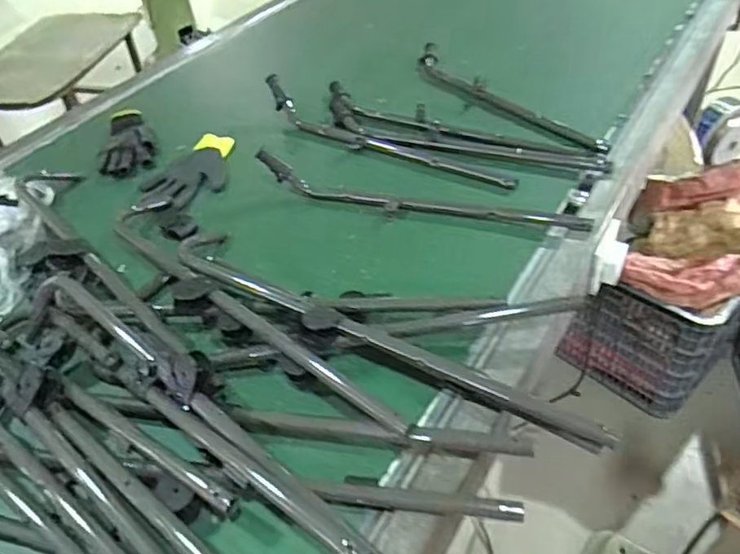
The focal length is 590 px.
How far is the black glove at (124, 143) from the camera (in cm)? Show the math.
Edge pixels: (126, 109), (126, 177)
True size: about 13.5 cm
Apparent size = 177 - 109 = 68 px
Distance = focal length * true size / apparent size = 590 * 13.5 / 68 = 117.1 cm
